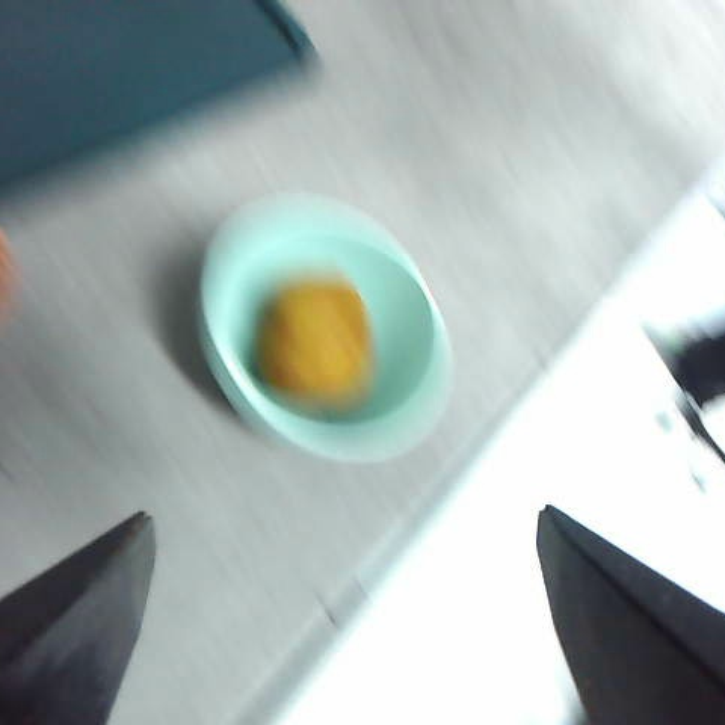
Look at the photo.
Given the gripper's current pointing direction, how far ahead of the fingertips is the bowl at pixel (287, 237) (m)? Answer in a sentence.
For the fingertips to be even with the bowl at pixel (287, 237), the arm must advance 0.249 m.
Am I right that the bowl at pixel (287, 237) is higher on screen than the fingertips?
Yes.
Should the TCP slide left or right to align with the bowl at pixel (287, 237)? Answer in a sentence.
To line up with the bowl at pixel (287, 237), the gripper must shift left.
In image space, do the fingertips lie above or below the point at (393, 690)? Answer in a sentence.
In the picture, the fingertips are above the point at (393, 690).
